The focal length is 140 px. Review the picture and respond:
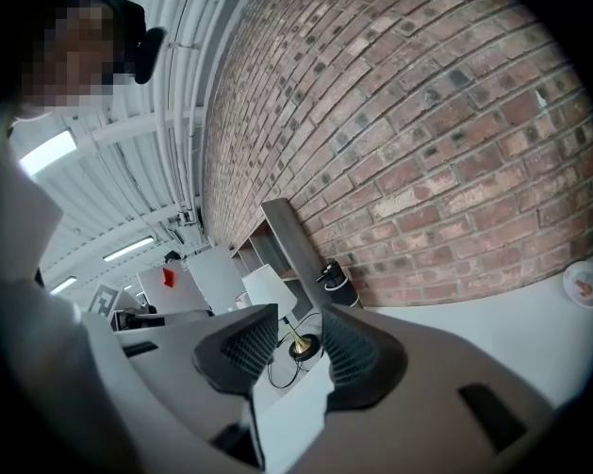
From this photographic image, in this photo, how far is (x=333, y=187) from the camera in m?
0.439

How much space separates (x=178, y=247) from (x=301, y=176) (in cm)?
463.1

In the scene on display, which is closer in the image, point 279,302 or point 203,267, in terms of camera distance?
point 279,302

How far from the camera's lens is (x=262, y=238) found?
76.9cm

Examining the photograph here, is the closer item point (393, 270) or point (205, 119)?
point (393, 270)

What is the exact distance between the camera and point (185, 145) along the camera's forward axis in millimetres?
1121

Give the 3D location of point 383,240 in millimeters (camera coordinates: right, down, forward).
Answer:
(258, 12, 386)

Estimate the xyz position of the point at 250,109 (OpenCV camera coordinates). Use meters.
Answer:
(-0.233, -0.633, 0.552)

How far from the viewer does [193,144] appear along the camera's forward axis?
4.155 ft

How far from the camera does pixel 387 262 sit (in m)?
0.400

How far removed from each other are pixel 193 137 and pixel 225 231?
116.6 centimetres

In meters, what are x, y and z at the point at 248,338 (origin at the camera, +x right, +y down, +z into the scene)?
(-0.029, 0.062, 0.074)

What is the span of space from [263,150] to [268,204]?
283 mm

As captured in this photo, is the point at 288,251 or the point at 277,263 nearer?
the point at 288,251

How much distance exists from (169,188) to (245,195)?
210.7 centimetres

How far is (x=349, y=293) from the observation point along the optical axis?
0.433m

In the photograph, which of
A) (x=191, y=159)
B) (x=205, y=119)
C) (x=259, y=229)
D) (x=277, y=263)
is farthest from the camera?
(x=191, y=159)

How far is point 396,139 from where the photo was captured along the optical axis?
25.6 cm

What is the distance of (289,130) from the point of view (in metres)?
0.458

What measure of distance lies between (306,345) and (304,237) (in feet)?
1.445

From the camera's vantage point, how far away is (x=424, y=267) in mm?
315

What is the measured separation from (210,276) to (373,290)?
4.999ft

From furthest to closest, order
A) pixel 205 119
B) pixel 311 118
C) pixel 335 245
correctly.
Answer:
pixel 205 119 → pixel 335 245 → pixel 311 118
